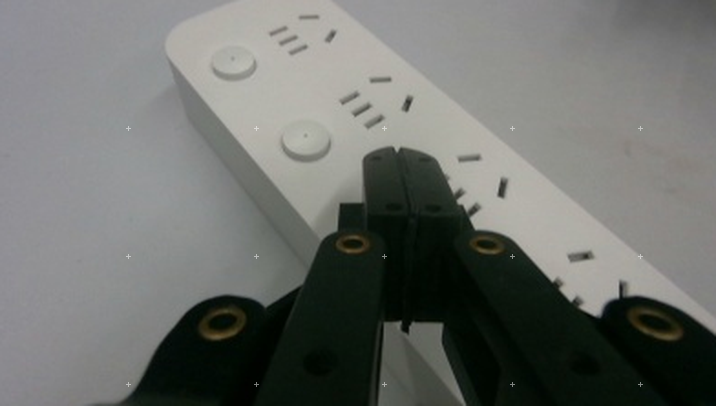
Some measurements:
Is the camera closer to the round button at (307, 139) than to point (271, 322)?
no
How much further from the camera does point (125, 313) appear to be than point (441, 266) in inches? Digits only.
1.6
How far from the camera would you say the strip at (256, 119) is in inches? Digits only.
4.9
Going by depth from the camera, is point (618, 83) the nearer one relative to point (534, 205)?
no
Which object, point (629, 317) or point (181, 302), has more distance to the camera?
point (181, 302)
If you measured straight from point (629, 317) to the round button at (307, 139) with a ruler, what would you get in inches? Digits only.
3.6
